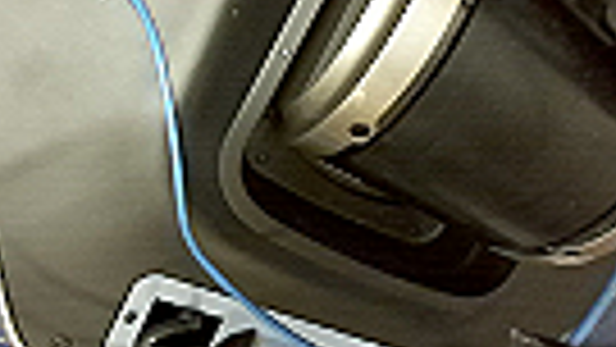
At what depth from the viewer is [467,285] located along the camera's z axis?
272 mm

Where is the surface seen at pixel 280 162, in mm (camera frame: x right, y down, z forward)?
(-18, -7, 270)

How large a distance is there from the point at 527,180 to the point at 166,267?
0.609ft

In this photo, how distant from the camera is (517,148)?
0.164m

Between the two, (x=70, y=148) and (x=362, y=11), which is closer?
(x=362, y=11)

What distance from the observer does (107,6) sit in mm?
193

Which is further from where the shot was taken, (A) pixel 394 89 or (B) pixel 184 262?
(B) pixel 184 262

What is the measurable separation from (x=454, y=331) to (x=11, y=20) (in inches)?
12.68

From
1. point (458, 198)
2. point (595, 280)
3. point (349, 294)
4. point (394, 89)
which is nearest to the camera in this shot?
point (394, 89)

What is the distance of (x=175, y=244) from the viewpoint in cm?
22.3

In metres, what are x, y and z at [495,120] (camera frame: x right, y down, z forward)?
(0.072, -0.020, 0.156)

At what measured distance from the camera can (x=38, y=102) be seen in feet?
0.629

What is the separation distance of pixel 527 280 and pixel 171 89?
283 millimetres

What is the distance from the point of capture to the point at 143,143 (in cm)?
20.9

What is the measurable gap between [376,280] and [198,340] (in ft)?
0.355

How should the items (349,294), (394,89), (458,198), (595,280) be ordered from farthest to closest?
(595,280), (349,294), (458,198), (394,89)

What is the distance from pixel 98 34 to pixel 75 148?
5.5cm

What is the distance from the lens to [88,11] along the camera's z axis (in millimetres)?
192

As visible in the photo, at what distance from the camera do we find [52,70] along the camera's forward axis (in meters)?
0.191

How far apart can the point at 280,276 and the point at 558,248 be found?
0.496 feet

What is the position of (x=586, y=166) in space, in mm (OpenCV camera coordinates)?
(120, -3, 173)

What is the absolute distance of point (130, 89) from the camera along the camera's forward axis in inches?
7.97

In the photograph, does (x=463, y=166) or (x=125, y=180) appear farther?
(x=125, y=180)
